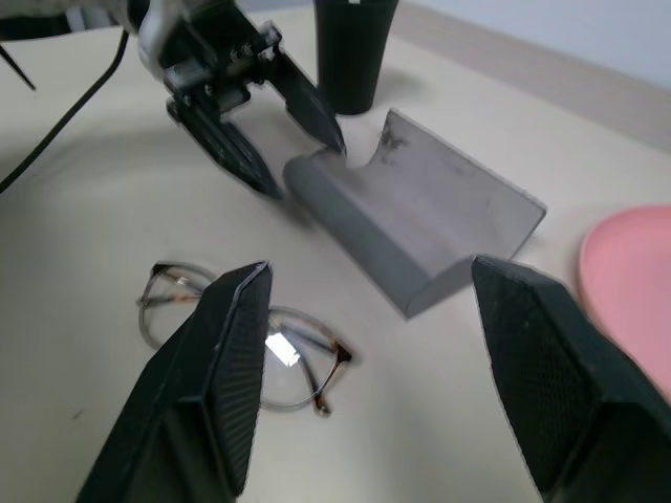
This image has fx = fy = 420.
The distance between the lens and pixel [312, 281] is 25.4 centimetres.
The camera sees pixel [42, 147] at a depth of 33.6 centimetres.
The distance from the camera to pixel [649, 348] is 22.0 centimetres.
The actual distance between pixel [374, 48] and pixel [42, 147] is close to 29.9 centimetres.
